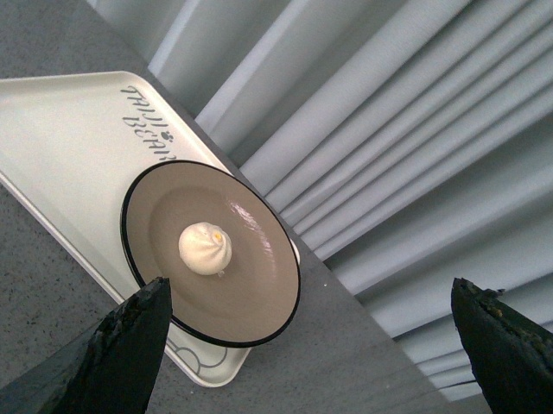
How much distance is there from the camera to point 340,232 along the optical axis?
53.7 cm

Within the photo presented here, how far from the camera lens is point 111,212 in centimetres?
34.4

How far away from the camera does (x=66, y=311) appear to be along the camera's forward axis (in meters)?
0.27

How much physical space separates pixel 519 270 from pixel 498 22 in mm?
313

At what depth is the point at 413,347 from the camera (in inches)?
23.67

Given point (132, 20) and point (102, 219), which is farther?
point (132, 20)

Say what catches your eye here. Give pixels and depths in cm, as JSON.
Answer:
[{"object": "tray", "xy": [69, 138], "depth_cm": 36.6}, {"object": "bun", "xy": [206, 249], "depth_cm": 32.7}, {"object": "plate", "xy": [251, 289], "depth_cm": 37.2}]

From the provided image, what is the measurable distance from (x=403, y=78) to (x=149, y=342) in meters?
0.40

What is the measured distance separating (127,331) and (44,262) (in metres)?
0.26

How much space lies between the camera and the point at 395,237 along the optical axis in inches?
20.80

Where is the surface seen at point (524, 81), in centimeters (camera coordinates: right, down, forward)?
(26.9, -14.1, 36.9)

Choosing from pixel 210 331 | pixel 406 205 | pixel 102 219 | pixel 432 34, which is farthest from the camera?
pixel 406 205

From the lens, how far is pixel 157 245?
12.78 inches

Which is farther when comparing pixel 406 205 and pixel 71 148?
pixel 406 205

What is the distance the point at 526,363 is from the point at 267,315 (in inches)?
11.54

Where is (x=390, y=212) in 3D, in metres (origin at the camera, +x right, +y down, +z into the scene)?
(0.159, 0.002, 0.482)

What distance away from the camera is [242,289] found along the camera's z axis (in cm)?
36.5

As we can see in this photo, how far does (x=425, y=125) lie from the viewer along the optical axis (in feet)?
1.35
